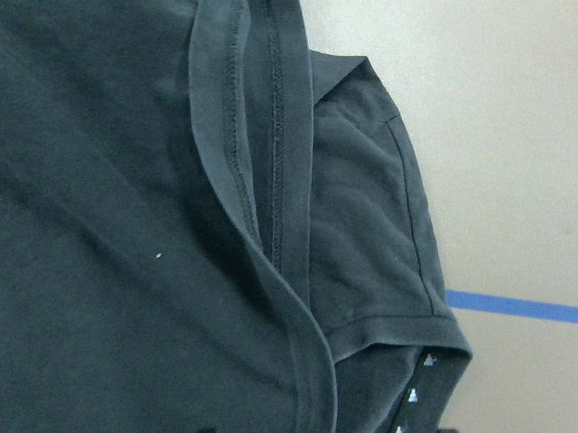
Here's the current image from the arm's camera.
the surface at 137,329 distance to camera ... 8 inches
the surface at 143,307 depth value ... 8 inches
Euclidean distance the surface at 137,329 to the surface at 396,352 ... 5 inches
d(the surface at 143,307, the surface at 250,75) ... 5 inches
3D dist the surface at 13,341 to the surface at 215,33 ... 7 inches
